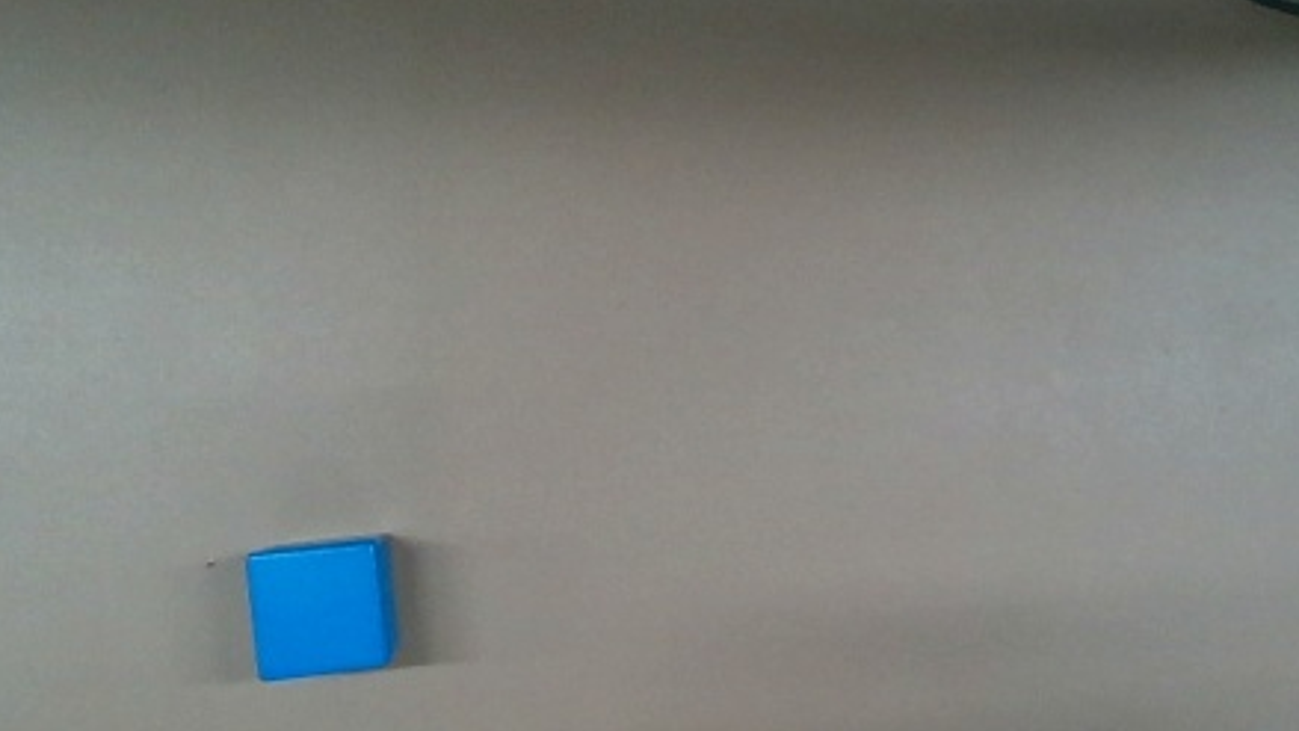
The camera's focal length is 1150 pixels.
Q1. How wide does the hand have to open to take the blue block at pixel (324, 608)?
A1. 0.052 m

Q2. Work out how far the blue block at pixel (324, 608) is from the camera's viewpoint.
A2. 0.441 m

